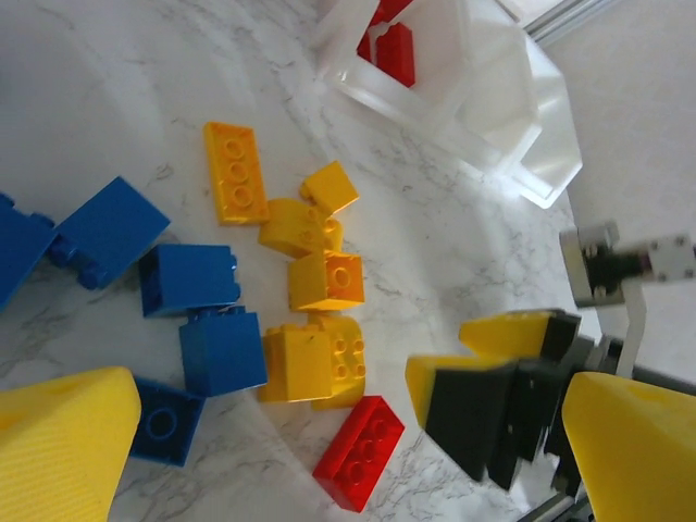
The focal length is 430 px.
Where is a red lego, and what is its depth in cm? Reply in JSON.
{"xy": [349, 470], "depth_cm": 25.3}
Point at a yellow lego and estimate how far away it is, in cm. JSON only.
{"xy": [233, 154], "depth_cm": 27.2}
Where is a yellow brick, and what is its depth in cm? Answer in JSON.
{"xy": [324, 280], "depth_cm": 25.2}
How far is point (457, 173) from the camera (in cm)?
47.0
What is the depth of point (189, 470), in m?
0.216
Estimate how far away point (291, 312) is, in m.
0.280
